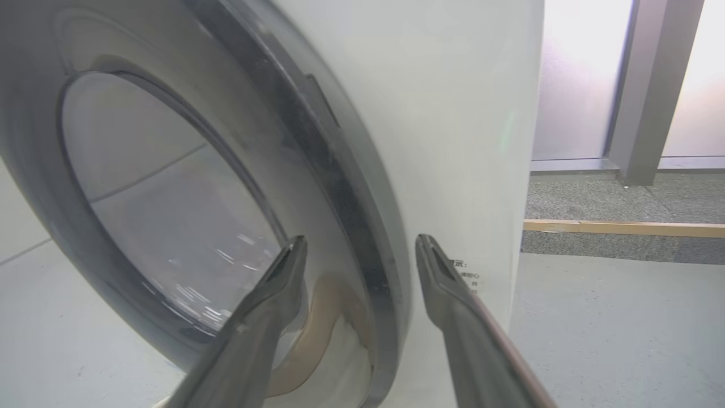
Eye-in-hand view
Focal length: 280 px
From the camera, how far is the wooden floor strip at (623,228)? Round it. The estimated depth of the wooden floor strip at (623,228) from the camera is 30 inches.
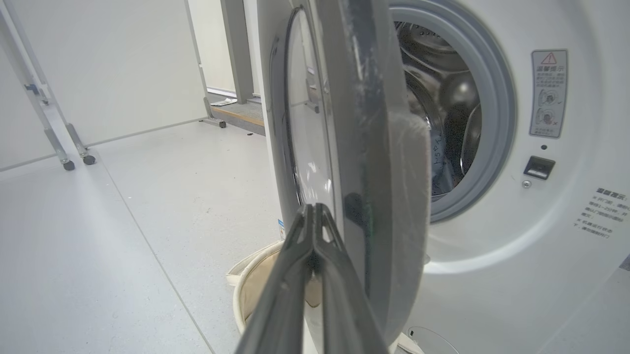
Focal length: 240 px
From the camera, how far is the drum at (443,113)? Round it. The estimated depth of the drum at (443,113) from the camera is 12 inches.
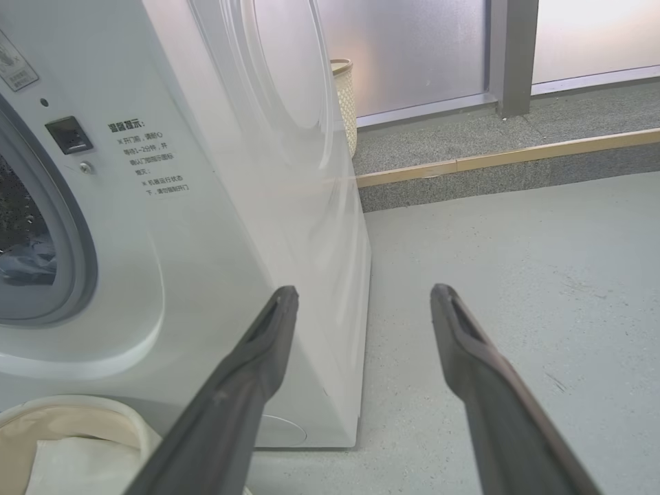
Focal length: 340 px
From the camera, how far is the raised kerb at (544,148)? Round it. The estimated depth of the raised kerb at (544,148) from the camera is 33 inches.
